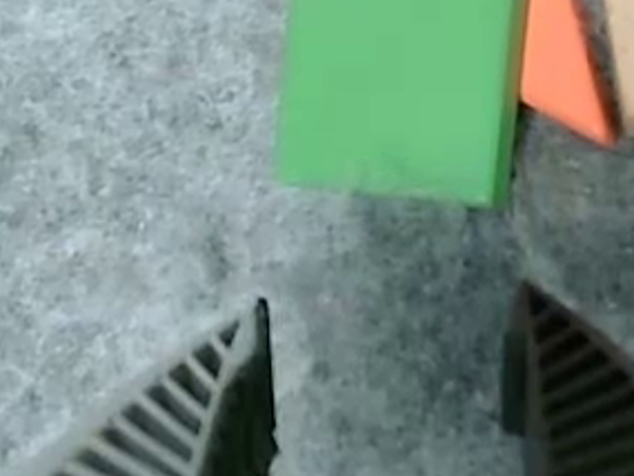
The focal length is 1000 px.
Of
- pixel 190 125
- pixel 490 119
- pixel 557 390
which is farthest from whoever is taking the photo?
pixel 190 125

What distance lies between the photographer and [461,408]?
142 millimetres

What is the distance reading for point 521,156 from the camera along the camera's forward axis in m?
0.145

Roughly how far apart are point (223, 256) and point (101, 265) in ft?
0.067

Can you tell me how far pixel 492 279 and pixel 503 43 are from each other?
34 mm

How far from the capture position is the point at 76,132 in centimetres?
16.6

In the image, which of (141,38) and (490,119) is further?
(141,38)

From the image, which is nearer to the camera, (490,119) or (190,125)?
(490,119)

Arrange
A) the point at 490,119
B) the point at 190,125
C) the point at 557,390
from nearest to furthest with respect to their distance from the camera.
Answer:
the point at 557,390 < the point at 490,119 < the point at 190,125

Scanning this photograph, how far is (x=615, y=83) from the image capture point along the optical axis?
0.143 meters

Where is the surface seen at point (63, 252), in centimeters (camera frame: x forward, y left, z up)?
(16.3, 4.0, -0.2)

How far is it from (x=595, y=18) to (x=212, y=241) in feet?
0.220

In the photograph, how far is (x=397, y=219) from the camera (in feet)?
0.489

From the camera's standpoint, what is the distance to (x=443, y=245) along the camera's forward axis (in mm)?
146

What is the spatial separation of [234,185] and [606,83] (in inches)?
2.30

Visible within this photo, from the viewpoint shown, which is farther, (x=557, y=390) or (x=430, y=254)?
(x=430, y=254)

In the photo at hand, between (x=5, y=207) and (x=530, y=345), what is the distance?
0.305 ft

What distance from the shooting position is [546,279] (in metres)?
0.141

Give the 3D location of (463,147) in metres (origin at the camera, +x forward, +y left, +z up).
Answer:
(0.138, -0.020, 0.012)

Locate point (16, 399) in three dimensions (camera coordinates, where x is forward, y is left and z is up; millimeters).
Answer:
(162, 47, -25)

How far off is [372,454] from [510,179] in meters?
0.044

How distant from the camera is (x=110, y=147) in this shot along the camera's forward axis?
0.164 meters

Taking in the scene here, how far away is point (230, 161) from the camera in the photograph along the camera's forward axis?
15.8cm
